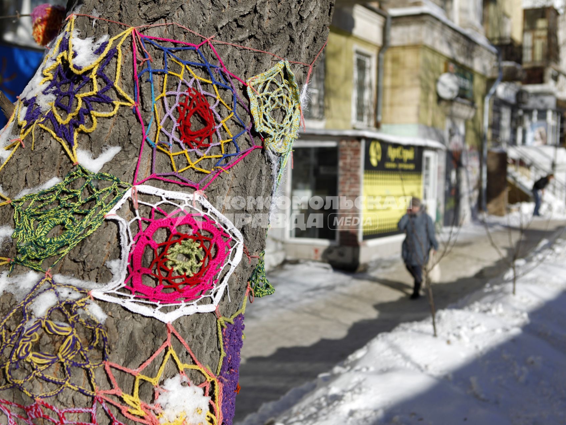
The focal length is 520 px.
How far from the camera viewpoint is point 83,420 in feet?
4.26

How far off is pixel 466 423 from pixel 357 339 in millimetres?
2660

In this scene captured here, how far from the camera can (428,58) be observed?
1224 cm

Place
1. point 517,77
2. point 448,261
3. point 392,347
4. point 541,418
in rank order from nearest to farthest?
point 541,418 < point 392,347 < point 448,261 < point 517,77

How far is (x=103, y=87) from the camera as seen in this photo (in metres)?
1.33

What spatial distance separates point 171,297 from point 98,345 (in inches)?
8.3

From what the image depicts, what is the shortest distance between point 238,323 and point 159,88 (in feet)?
2.46

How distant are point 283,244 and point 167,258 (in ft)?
26.2

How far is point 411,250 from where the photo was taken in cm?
596

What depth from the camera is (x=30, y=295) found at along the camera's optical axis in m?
1.28

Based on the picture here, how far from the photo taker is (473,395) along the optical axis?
3.03 m

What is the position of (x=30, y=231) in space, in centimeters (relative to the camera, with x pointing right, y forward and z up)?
(-62, 128, -5)

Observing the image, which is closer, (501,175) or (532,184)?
(501,175)

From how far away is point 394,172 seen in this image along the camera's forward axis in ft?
32.2

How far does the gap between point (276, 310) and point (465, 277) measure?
366 cm

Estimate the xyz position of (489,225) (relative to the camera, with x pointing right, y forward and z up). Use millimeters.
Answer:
(5975, 14946, -379)

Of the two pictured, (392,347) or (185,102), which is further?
(392,347)

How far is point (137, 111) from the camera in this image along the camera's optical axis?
4.35 ft

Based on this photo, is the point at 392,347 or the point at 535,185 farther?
the point at 535,185

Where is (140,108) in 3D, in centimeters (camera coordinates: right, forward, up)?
(-37, 133, 27)

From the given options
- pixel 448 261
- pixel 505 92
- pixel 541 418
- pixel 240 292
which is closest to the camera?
pixel 240 292

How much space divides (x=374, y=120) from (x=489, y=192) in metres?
7.37

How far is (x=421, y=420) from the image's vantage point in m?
2.71
